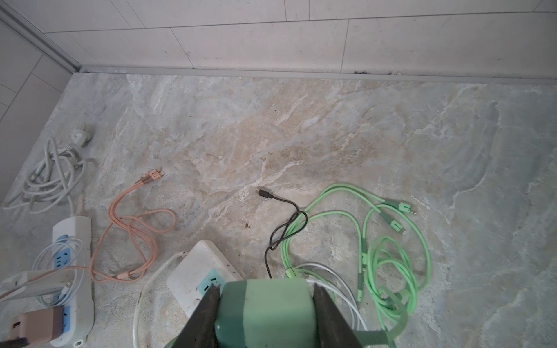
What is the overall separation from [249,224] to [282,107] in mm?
208

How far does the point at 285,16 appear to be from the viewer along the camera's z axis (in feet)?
1.04

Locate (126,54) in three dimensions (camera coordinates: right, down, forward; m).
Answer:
(-0.351, -0.311, 0.485)

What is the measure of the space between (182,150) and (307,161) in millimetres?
242

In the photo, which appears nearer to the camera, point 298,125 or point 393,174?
point 393,174

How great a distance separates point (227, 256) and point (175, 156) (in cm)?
21.1

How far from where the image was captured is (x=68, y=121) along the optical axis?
48.4 centimetres

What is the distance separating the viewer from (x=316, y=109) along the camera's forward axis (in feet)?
1.13

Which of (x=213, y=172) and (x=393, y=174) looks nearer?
(x=393, y=174)

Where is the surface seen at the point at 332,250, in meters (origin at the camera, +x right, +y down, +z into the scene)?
(0.091, 0.084, 0.276)

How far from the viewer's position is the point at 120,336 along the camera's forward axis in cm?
30.7

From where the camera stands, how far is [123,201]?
1.248 feet

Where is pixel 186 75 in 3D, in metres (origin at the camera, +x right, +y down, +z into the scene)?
(-0.186, -0.238, 0.442)

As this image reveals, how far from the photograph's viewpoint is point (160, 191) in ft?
1.21

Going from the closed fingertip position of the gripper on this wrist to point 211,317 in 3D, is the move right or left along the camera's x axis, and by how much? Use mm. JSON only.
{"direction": "left", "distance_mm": 21}

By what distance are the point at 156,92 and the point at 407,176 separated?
1.716 feet

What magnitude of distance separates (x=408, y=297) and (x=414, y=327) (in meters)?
0.03

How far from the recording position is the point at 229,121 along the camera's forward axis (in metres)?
0.38

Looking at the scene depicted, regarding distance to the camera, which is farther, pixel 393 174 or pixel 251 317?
pixel 393 174

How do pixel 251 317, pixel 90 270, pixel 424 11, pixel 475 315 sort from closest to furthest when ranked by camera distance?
1. pixel 251 317
2. pixel 475 315
3. pixel 424 11
4. pixel 90 270

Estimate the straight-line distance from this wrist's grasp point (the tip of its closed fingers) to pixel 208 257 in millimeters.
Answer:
210

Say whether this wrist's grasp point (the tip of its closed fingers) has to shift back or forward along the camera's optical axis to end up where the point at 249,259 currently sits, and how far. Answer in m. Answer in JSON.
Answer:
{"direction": "forward", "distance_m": 0.203}

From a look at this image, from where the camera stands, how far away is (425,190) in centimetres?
27.2

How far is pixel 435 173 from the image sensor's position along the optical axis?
0.905ft

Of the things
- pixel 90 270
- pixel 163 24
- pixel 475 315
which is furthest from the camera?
pixel 163 24

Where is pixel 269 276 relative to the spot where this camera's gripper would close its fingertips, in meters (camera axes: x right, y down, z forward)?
(0.003, 0.071, 0.189)

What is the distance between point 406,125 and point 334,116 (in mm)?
109
